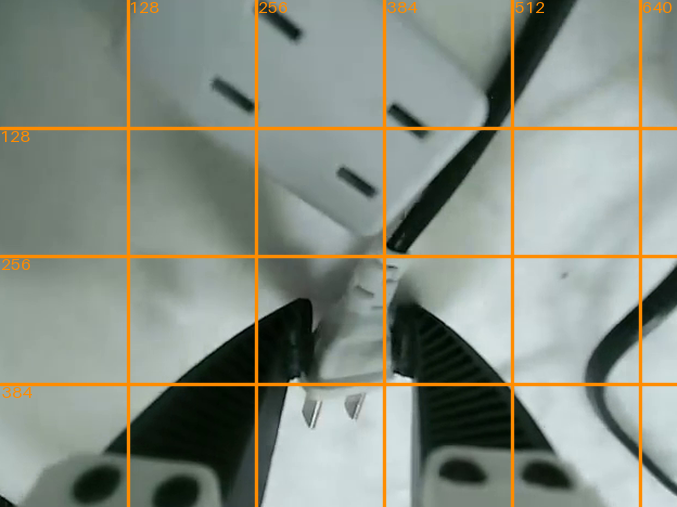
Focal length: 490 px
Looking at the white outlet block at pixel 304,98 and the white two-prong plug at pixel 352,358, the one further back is the white two-prong plug.
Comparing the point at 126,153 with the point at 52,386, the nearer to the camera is the point at 126,153.
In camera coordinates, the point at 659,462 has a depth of 138 millimetres.
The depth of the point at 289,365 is 115 millimetres.
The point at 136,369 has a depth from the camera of 138 millimetres.
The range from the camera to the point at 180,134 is 91 millimetres.
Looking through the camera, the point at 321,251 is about 104 millimetres away.
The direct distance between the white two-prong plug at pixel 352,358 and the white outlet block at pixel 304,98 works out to 65 millimetres.
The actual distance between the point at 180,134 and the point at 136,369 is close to 77 millimetres.
